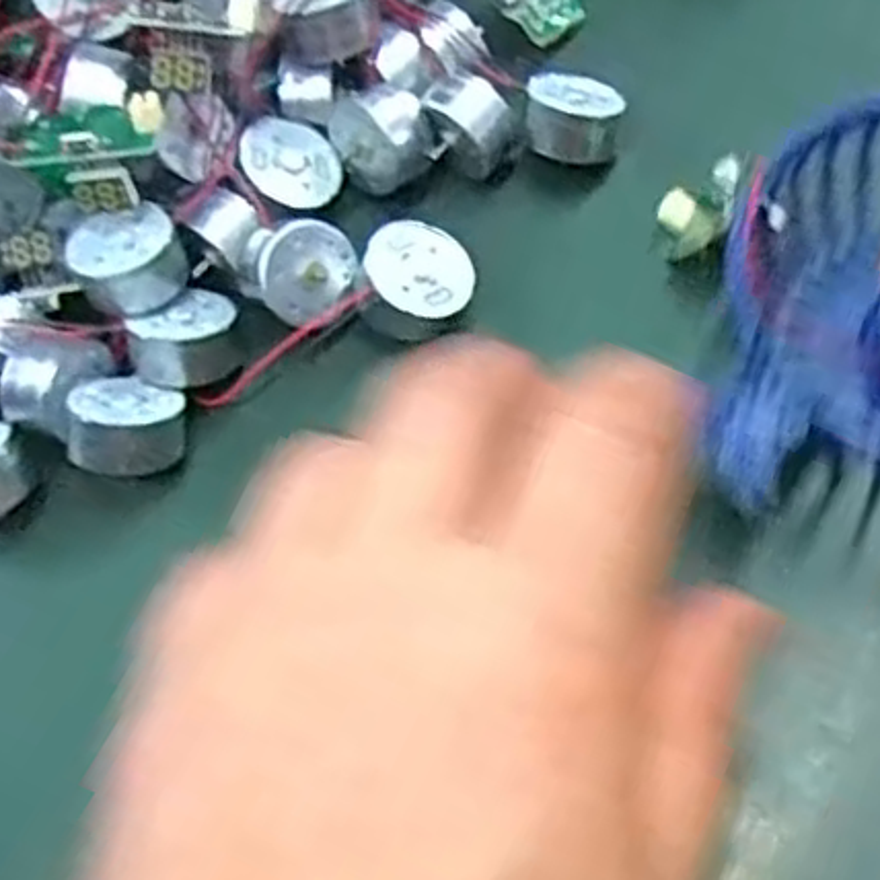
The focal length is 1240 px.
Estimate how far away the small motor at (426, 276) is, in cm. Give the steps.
Edge pixels: (363, 269), (475, 269)
Actual size ≈ 2.5 cm
Apparent size = 475 - 363 = 112 px
Depth = focal length * actual size / apparent size = 1240 * 2.5 / 112 = 27.7 cm
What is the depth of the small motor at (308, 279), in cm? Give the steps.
Edge pixels: (265, 306), (341, 231)
Actual size ≈ 2.4 cm
Apparent size = sqrt((341 - 265)^2 + (306 - 231)^2) = 107 px
Depth = focal length * actual size / apparent size = 1240 * 2.4 / 107 = 27.8 cm
